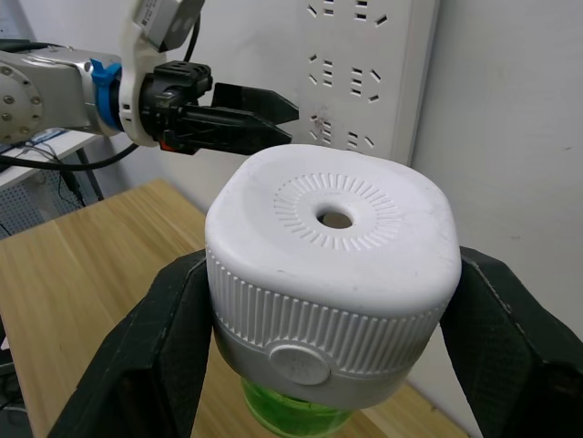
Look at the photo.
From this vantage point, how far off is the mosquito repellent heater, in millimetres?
73 mm.
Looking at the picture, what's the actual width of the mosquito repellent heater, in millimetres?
54 mm.
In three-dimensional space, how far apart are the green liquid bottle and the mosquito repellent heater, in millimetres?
48 mm.
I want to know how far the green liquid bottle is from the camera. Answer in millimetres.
92 mm.
